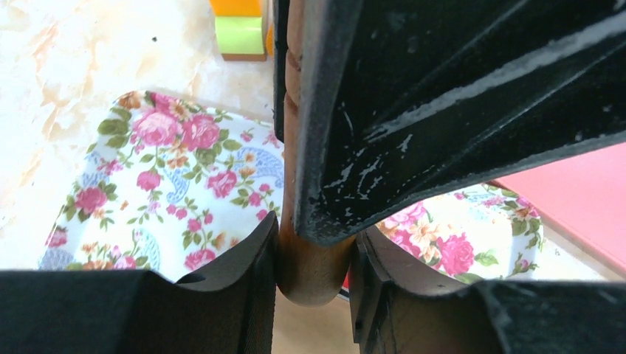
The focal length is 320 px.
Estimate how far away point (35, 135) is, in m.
0.22
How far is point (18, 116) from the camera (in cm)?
22.6
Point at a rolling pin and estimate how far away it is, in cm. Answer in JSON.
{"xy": [311, 269], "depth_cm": 10.9}
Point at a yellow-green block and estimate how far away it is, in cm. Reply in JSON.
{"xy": [238, 29], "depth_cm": 21.7}
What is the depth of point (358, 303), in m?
0.12
